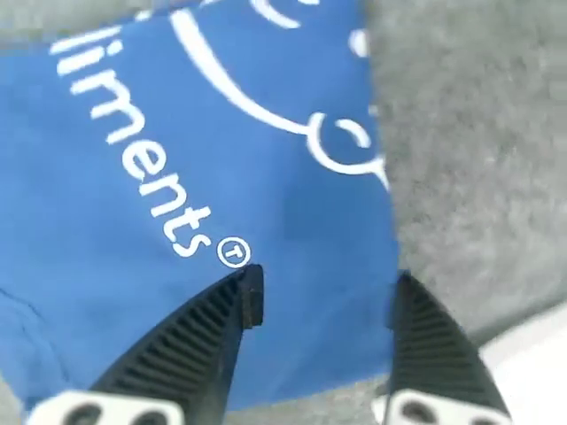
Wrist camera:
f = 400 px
Checking the spot at pixel (490, 182) against the spot at pixel (477, 363), the farther from the camera turns out to be the spot at pixel (490, 182).
The distance from the camera to the spot at pixel (345, 364) is 175 mm.
From where the picture was taken, the spot at pixel (531, 319) is about 187 mm away.
